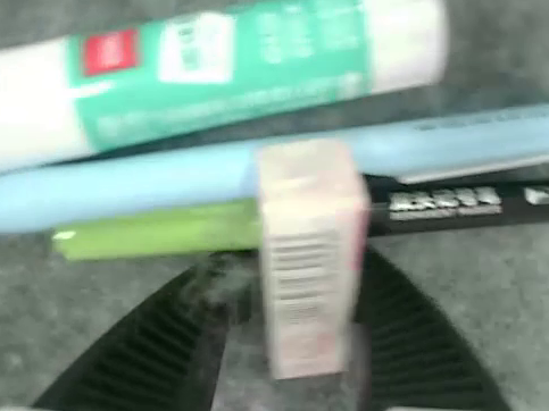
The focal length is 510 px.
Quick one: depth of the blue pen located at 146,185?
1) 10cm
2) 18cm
1
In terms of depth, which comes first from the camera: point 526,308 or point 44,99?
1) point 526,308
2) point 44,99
2
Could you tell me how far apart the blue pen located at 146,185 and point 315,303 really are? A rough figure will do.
4cm
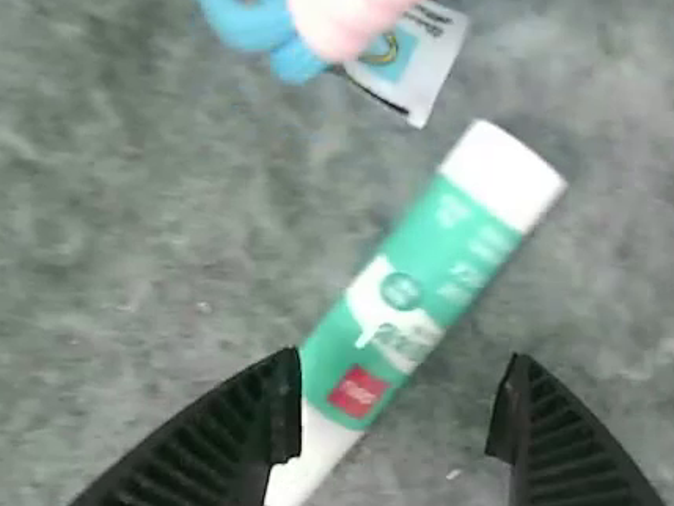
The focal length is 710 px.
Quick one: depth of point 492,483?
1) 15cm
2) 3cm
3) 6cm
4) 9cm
1
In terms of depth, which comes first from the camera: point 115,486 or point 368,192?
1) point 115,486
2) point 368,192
1
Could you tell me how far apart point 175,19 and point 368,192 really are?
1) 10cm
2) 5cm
2
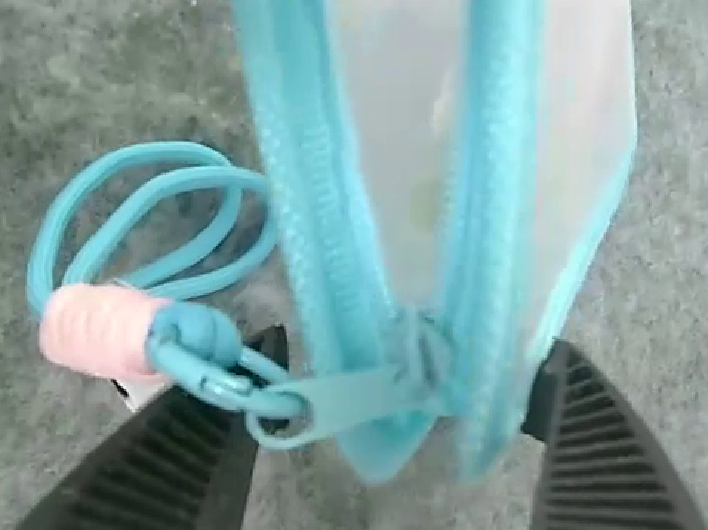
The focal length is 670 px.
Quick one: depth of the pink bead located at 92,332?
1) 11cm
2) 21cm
1
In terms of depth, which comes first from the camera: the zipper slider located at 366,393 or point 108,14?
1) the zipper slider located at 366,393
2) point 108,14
1
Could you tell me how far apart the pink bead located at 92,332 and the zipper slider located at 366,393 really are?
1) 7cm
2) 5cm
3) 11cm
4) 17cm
2
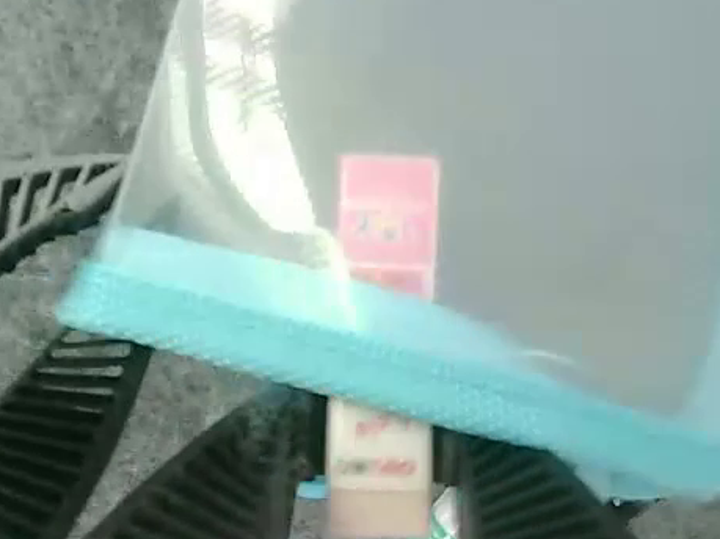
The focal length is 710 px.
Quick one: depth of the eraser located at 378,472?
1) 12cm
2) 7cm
1
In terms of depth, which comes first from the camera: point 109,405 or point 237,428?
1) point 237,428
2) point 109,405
1
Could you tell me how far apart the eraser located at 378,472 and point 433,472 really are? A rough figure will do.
1cm
